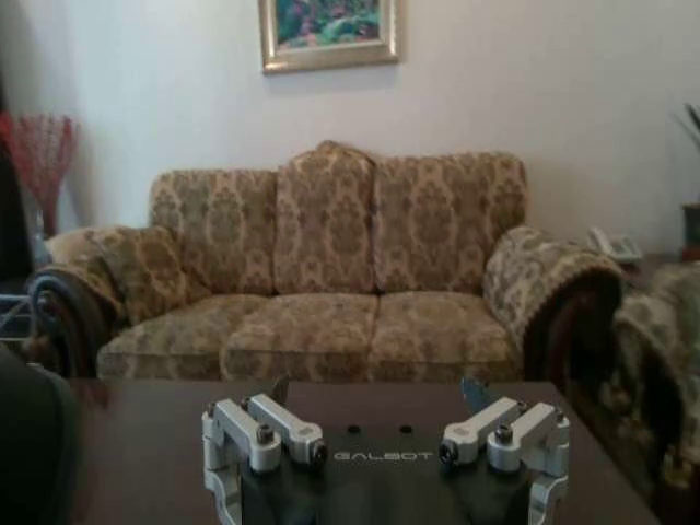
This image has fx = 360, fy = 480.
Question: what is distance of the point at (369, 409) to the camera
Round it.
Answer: It's 0.80 m away.

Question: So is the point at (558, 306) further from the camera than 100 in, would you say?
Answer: No

